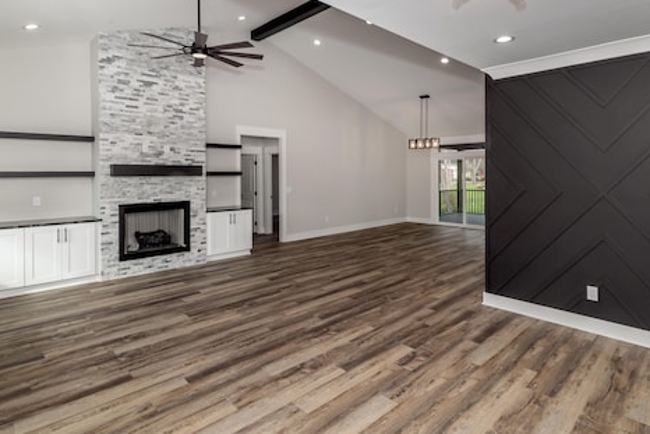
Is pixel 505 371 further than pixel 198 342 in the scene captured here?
No

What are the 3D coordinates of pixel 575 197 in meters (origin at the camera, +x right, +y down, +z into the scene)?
(2.46, -0.20, 3.63)

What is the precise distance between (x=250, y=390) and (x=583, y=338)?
2960 mm

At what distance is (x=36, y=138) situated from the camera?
545 cm

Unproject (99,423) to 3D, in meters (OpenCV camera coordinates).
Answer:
(-1.35, 1.23, 2.55)

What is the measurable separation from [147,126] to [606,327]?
21.0 feet

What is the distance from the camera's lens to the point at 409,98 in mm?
8919

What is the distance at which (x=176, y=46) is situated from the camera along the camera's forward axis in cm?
616

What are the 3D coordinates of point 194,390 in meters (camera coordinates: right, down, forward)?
(-0.90, 1.19, 2.88)

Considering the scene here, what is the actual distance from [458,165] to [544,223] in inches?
278

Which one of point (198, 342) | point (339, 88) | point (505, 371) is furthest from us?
point (339, 88)

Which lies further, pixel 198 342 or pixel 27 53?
pixel 27 53

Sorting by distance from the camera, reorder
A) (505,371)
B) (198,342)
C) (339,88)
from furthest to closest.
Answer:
(339,88) → (198,342) → (505,371)

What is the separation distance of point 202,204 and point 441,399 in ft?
17.0

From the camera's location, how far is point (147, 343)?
144 inches

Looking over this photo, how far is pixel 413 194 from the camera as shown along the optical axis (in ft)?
37.4

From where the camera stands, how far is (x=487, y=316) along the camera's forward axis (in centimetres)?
407

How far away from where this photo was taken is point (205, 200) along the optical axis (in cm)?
686

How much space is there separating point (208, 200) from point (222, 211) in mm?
544

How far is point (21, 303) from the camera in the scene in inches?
192

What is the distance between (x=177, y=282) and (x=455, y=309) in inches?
147

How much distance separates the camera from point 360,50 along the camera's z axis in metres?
7.24

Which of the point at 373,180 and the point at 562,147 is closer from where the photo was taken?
the point at 562,147
